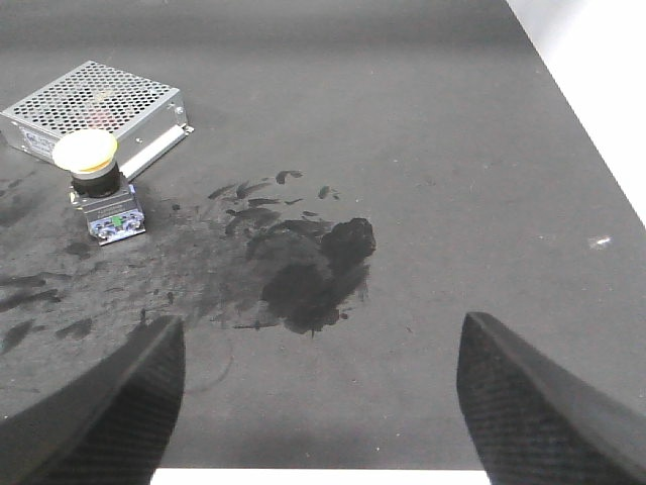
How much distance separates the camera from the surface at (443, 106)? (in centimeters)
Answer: Approximately 48.6 centimeters.
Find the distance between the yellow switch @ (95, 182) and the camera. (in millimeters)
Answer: About 327 millimeters from the camera.
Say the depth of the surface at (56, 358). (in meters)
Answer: 0.302 meters or so.
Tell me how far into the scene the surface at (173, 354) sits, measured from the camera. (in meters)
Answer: The surface at (173, 354) sits about 0.110 meters away.
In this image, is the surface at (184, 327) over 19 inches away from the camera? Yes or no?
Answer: no
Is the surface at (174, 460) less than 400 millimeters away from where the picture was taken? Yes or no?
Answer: yes
